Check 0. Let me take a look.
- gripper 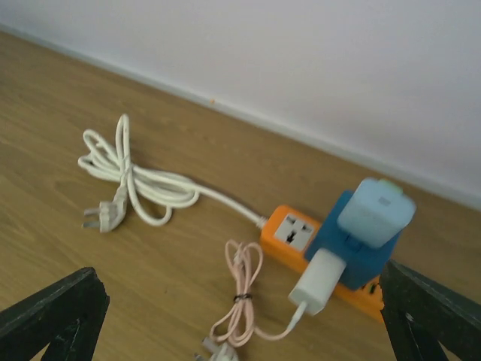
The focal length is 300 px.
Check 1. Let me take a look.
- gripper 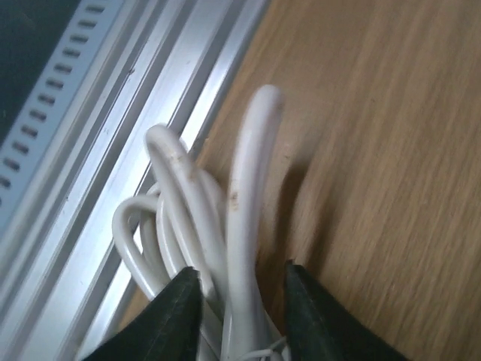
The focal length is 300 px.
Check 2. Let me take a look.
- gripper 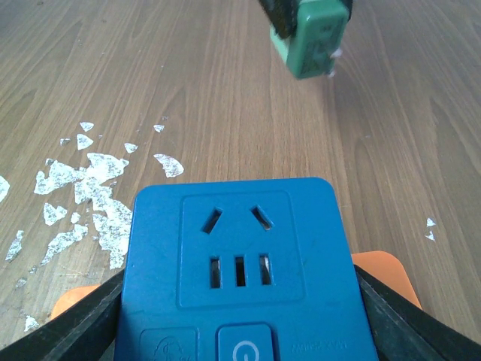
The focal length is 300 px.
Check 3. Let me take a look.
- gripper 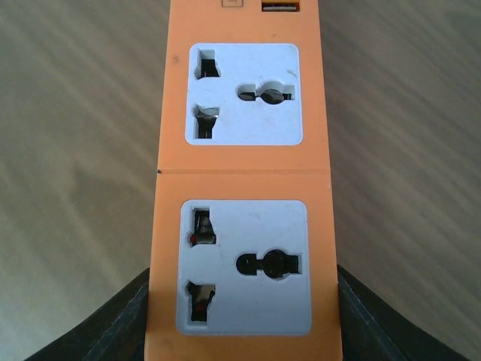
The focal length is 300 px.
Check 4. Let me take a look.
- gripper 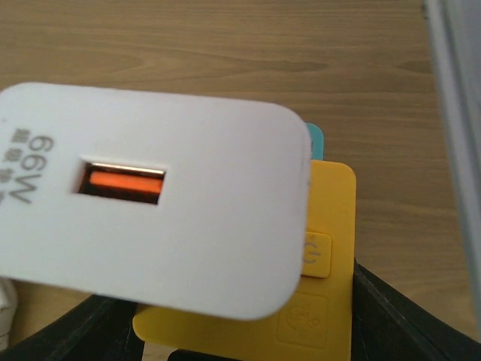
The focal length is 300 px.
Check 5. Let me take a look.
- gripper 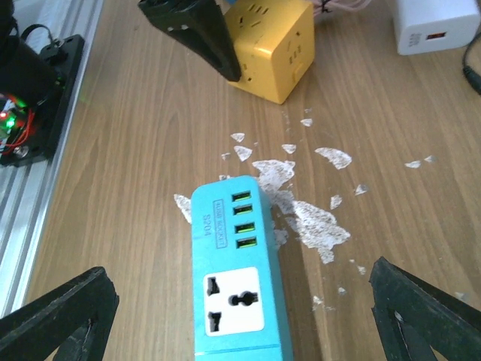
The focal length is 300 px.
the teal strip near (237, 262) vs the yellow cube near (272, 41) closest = The teal strip.
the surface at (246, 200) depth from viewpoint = 19.1 cm.
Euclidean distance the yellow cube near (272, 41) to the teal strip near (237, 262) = 15.3 cm.
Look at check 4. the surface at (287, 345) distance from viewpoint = 7.6 cm.
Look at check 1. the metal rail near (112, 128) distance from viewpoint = 15.8 cm.
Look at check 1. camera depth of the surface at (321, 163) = 11.6 cm.
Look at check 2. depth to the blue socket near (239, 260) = 7.7 cm.
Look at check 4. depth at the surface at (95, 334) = 7.0 cm.
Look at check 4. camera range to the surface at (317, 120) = 20.2 cm.
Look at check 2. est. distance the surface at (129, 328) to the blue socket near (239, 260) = 3.0 cm.
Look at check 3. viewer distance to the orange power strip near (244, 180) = 8.3 cm.
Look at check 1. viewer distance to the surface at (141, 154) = 14.8 cm.
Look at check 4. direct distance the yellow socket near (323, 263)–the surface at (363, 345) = 2.5 cm.
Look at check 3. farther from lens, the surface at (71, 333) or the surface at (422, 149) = The surface at (422, 149).
